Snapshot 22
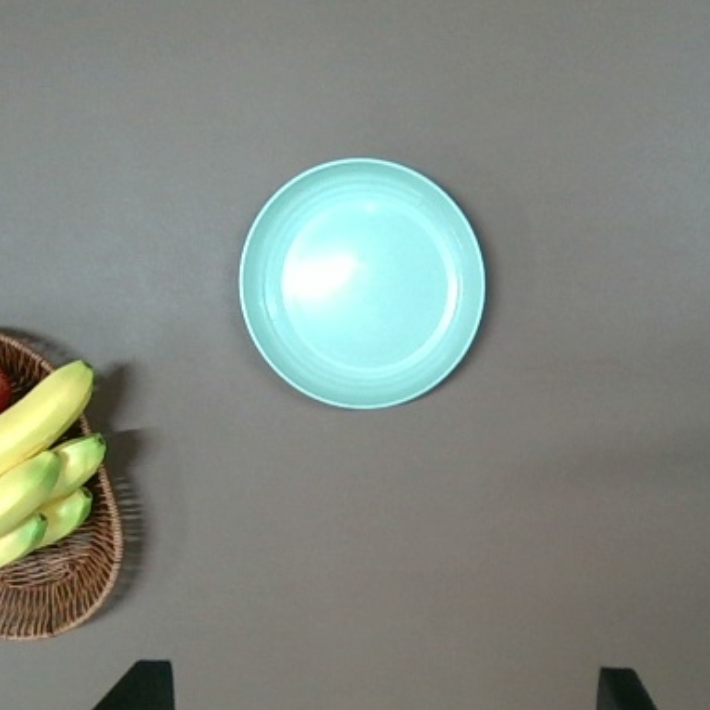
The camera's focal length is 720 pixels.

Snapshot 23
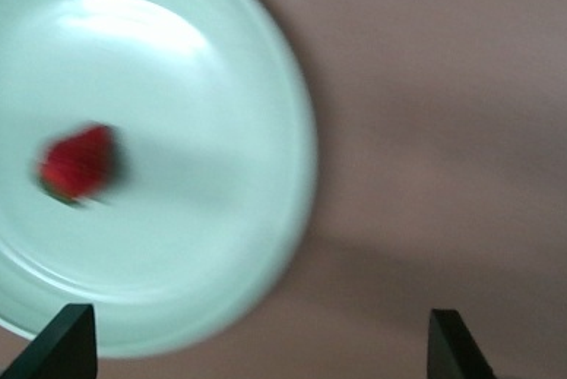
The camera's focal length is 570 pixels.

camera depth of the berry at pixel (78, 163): 24.8cm.
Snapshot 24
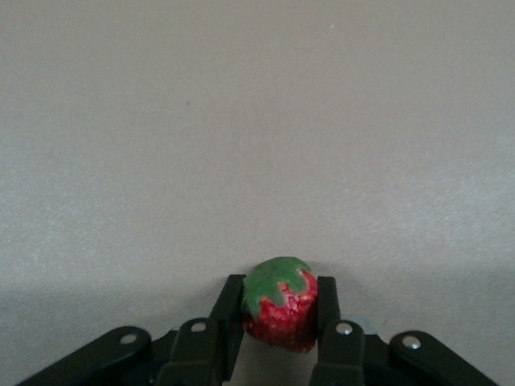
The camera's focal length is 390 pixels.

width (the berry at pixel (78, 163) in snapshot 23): 3.8cm.
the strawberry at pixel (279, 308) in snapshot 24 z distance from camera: 12.9cm.
